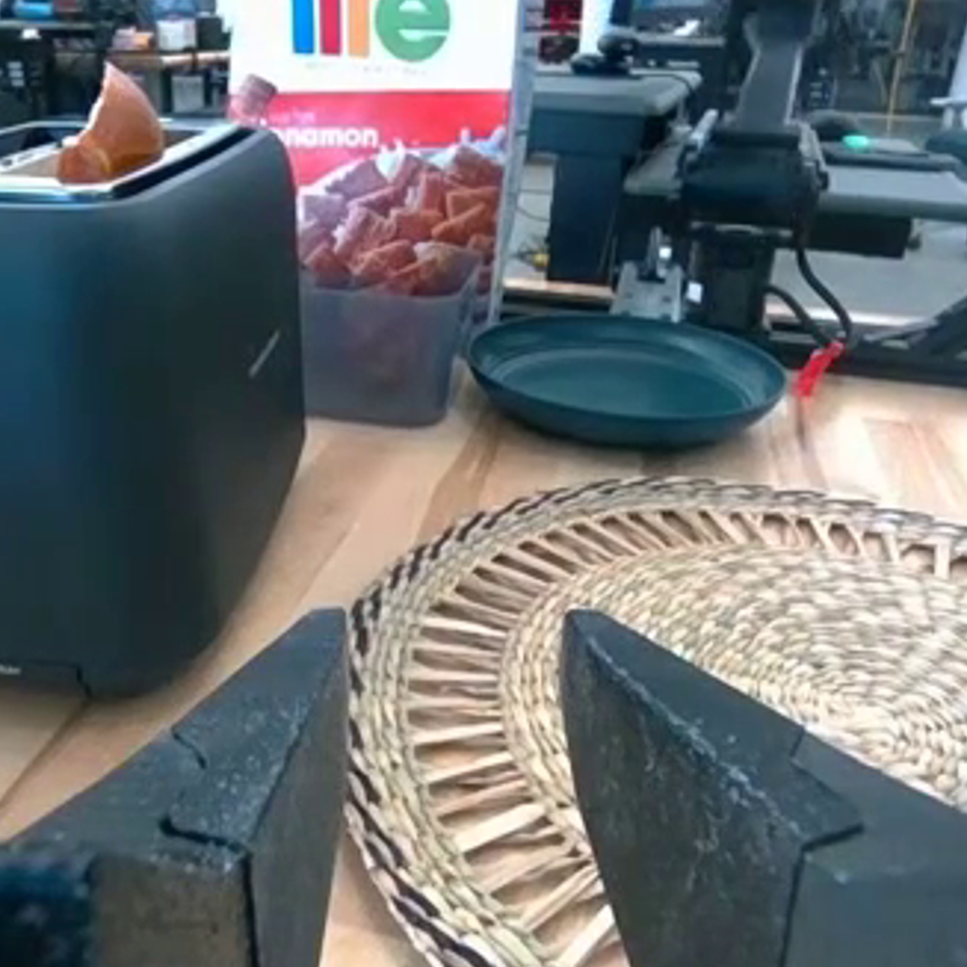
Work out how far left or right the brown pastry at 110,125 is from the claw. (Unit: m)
Left: 0.099 m.

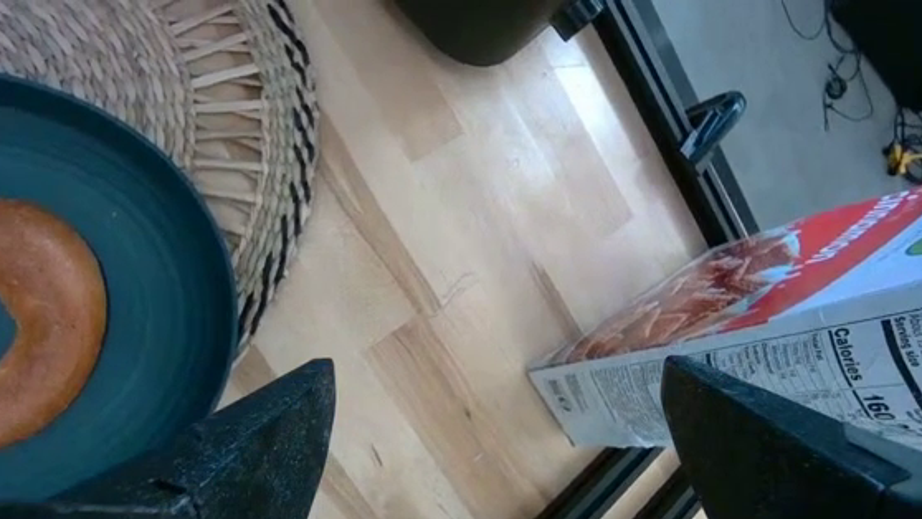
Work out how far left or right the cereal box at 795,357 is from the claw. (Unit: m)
Right: 0.097 m.

